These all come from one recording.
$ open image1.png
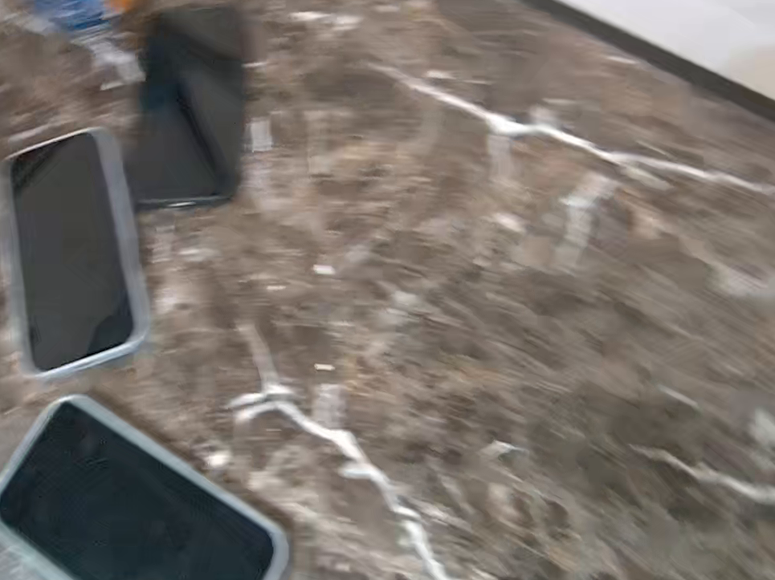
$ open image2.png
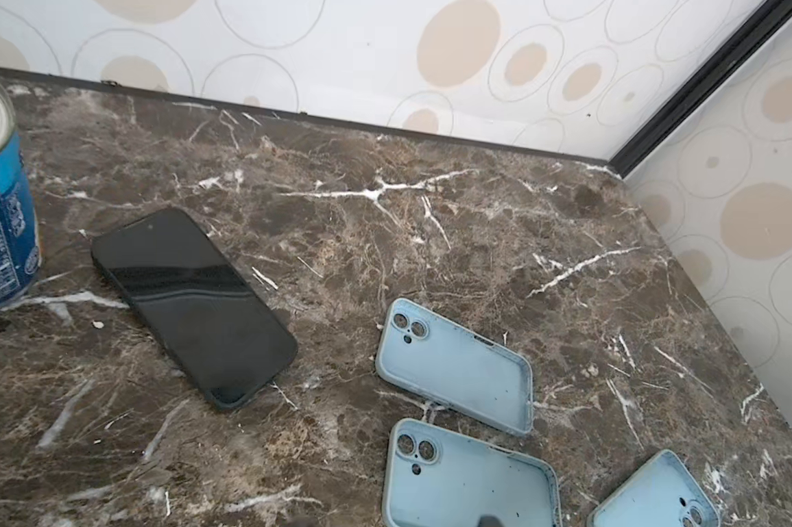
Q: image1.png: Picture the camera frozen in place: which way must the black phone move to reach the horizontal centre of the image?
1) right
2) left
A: 1) right
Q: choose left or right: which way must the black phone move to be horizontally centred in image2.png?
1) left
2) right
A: 2) right
